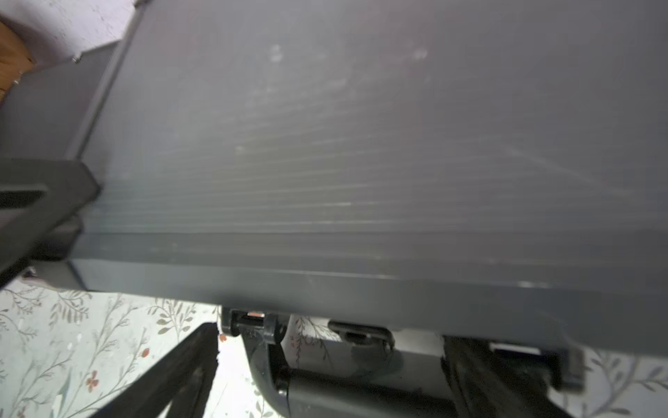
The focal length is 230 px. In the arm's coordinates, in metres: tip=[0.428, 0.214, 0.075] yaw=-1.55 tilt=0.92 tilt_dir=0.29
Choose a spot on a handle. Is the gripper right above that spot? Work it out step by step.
Handle: at (360, 384)
Spot straight below the gripper: (332, 338)
Gap right in the picture ≈ 0.002 m
Gap up in the picture ≈ -0.023 m
Picture right, in the arm's axes = (cos(yaw), sin(yaw)) = (cos(-1.55), sin(-1.55)) = (0.021, -1.000)
Picture up, in the arm's axes = (-sin(yaw), cos(yaw)) = (1.000, 0.021)
Move = gap right * picture right + gap up * picture up = 0.002 * (0.021, -1.000) + (-0.023) * (1.000, 0.021) = (-0.023, -0.002) m
New position = tip + move = (0.428, 0.214) + (-0.023, -0.002) = (0.405, 0.212) m
Distance to move = sqrt((-0.023)^2 + (-0.002)^2) = 0.023 m
Lined up (within 0.02 m)? 0.023 >= 0.02, so no
